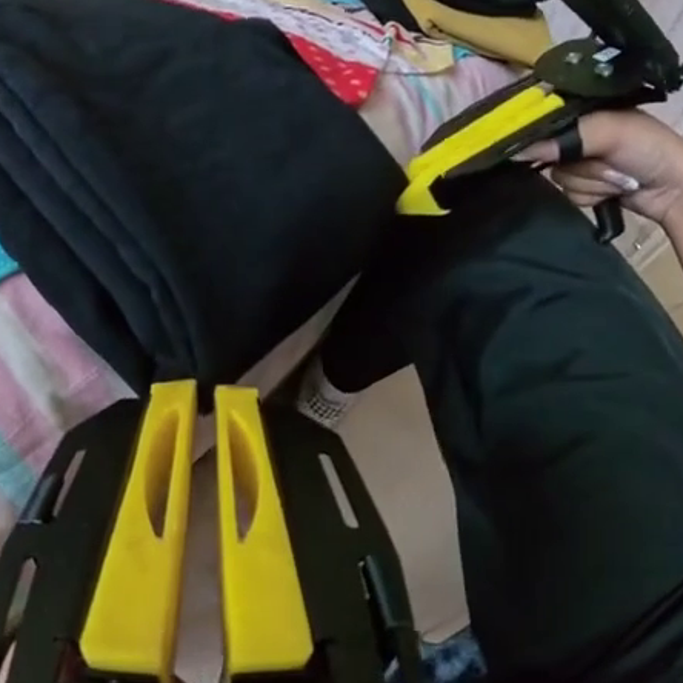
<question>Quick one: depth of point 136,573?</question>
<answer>2.4 inches</answer>
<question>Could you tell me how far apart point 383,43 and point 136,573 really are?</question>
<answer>21.0 inches</answer>
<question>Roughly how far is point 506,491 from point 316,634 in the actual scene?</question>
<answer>11.9 inches</answer>
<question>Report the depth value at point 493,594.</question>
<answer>12.0 inches</answer>
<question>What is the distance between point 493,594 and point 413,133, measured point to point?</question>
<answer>15.9 inches</answer>
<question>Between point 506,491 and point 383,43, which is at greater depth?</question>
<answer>point 383,43</answer>
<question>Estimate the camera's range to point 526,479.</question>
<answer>12.1 inches</answer>
